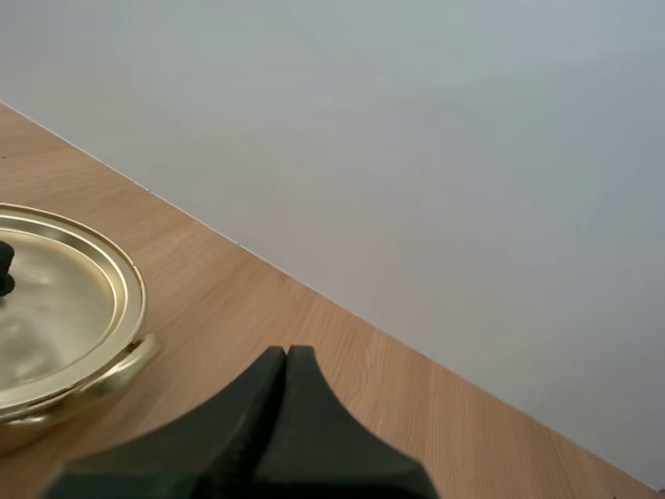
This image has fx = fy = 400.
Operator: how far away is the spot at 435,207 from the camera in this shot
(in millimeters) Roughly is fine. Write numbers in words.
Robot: four hundred thirty-five millimetres
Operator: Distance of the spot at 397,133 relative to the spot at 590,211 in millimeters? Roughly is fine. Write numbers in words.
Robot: two hundred six millimetres
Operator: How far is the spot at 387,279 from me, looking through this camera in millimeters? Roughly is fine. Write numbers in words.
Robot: four hundred eighty-seven millimetres
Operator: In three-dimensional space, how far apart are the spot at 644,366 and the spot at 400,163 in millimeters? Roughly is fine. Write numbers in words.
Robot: three hundred fifty-three millimetres
